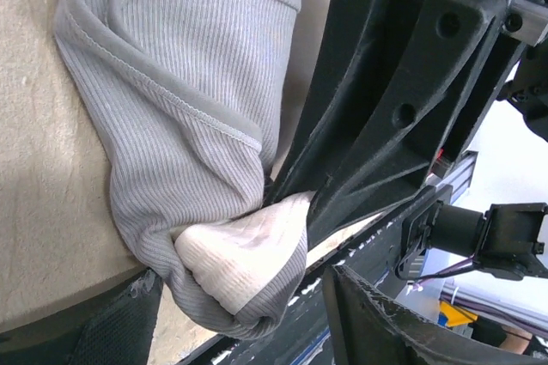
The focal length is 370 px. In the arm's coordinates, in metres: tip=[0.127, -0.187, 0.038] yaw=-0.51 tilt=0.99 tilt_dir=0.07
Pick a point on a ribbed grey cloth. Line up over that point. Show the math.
Ribbed grey cloth: at (175, 62)
Where the gripper would land: (251, 272)
Gap right in the picture: about -0.010 m
Gap up in the picture: about 0.078 m
Picture right, in the arm's axes = (cos(yaw), sin(yaw)) = (cos(-0.51), sin(-0.51)) = (0.873, -0.488)
Picture up, in the arm's axes = (-sin(yaw), cos(yaw)) = (0.488, 0.873)
Move = gap right * picture right + gap up * picture up = -0.010 * (0.873, -0.488) + 0.078 * (0.488, 0.873) = (0.029, 0.073) m
Goal = tip + move = (0.127, -0.187) + (0.029, 0.073) = (0.156, -0.114) m
Length of the move = sqrt(0.029^2 + 0.073^2) = 0.079 m
Lined up before the move (within 0.02 m)? 0.079 >= 0.02, so no
